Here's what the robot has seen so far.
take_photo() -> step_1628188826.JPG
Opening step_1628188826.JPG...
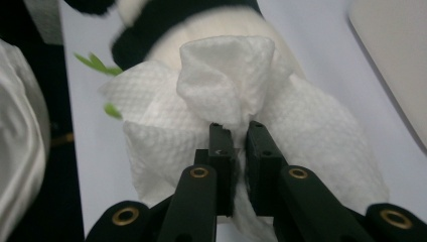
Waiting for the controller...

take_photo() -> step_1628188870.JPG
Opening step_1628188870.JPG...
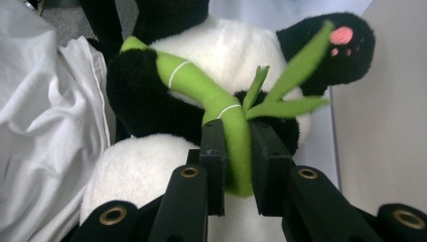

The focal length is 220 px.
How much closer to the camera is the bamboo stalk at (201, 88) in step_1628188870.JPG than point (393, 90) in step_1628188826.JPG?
0.129 m.
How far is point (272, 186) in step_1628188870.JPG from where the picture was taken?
About 0.074 m.
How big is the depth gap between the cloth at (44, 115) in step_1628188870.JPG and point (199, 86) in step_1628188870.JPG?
About 0.120 m.
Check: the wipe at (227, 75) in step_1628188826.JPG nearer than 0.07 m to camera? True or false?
False.
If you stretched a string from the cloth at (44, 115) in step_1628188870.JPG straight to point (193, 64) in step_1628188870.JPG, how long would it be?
About 0.214 m.
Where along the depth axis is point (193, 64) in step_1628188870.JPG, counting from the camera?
About 0.135 m.
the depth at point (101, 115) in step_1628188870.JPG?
About 0.299 m.
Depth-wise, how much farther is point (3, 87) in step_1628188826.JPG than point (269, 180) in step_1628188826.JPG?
About 0.202 m.
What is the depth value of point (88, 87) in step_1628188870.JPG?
About 0.297 m.
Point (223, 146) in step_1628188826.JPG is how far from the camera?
About 0.079 m.
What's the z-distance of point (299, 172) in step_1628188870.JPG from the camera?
About 0.069 m.
